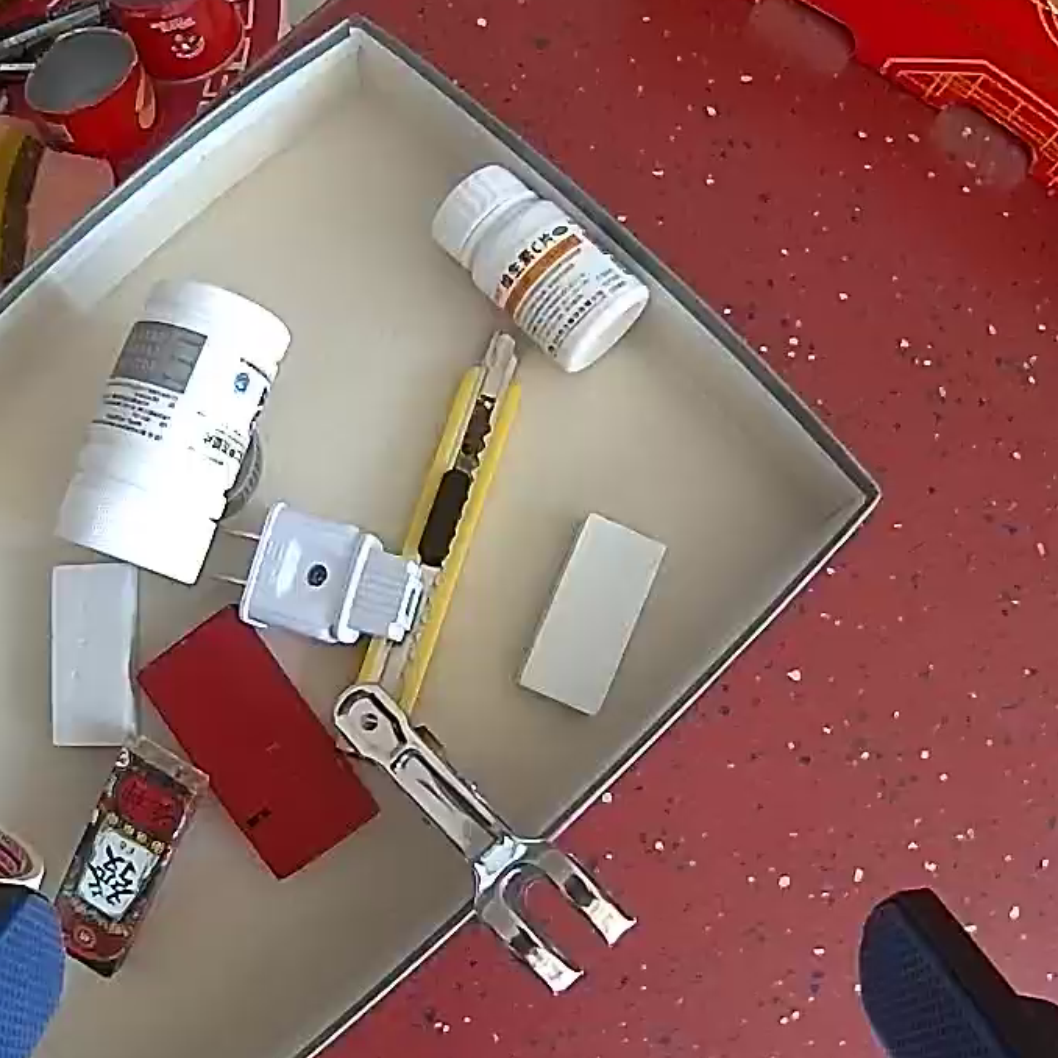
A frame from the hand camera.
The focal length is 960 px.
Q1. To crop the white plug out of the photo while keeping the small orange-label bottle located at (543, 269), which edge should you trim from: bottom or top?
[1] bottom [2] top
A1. 1

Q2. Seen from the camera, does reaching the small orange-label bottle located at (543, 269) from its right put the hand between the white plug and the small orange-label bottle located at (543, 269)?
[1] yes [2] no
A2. 2

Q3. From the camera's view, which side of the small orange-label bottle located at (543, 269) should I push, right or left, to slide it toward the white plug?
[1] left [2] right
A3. 2

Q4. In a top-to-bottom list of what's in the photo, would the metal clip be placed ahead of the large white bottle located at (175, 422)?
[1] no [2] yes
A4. 1

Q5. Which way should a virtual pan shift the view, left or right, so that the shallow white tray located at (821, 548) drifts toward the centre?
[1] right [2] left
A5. 1

